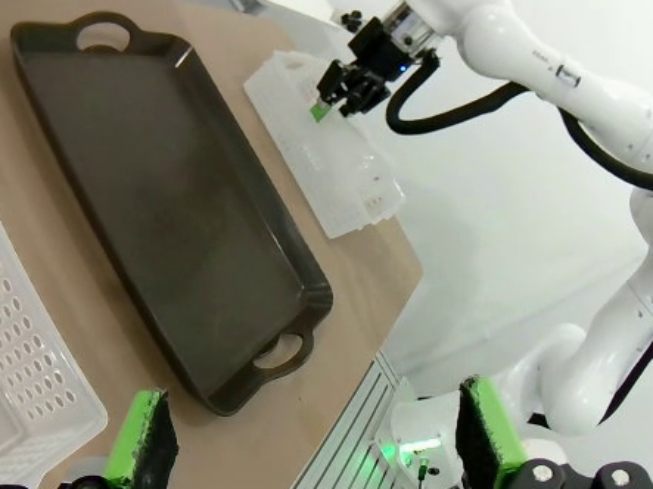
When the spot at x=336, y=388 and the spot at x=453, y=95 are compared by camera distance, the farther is the spot at x=453, y=95.
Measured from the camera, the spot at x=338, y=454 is 0.791 m away.
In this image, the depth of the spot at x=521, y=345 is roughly 1.772 m.
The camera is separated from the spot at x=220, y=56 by 0.730 m.
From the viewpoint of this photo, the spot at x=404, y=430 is 0.950 m away.
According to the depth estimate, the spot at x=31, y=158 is 0.379 m from the camera.
